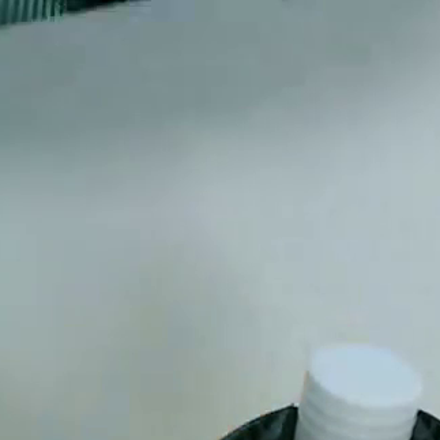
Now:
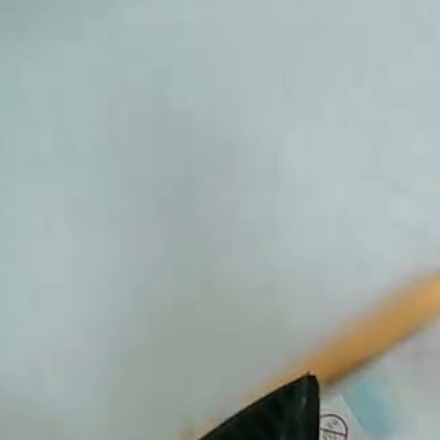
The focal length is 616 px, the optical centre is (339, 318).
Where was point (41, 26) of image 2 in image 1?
[111, 158]
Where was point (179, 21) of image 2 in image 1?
[209, 176]
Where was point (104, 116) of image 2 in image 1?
[148, 224]
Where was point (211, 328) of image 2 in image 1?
[203, 371]
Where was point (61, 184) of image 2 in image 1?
[110, 263]
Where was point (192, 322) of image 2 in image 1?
[190, 365]
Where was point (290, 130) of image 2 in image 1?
[271, 255]
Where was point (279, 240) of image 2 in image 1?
[256, 320]
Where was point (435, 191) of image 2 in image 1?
[353, 305]
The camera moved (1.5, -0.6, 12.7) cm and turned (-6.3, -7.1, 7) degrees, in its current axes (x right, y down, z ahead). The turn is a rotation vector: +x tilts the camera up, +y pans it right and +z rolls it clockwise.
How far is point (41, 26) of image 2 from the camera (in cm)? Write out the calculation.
Match in image 1: (111, 158)
Lens distortion: small
Without the rotation = (111, 158) rotated by (6.3, 7.1, -7) degrees = (167, 116)
Shift in x = 167 - 41 = 126 px
Pixels from centre = 167 - 339 = -172 px
Depth = (focal length · move right - pixels from centre · move ahead) / shift = (616 · 1.5 - (-172) · 12.7) / 126 = (924 - (-2184.4)) / 126 = 3108.4 / 126 = 24.7 cm
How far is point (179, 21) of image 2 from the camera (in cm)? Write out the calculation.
Match in image 1: (209, 176)
Lens distortion: small
Without the rotation = (209, 176) rotated by (6.3, 7.1, -7) degrees = (264, 119)
Shift in y = 119 - 21 = 98 px
Pixels from centre = 119 - 318 = -199 px
Depth = (focal length · move down - pixels from centre · move ahead) / shift = (616 · (-0.6) - (-199) · 12.7) / 98 = (-369.6 - (-2527.3)) / 98 = 2157.7 / 98 = 22.0 cm
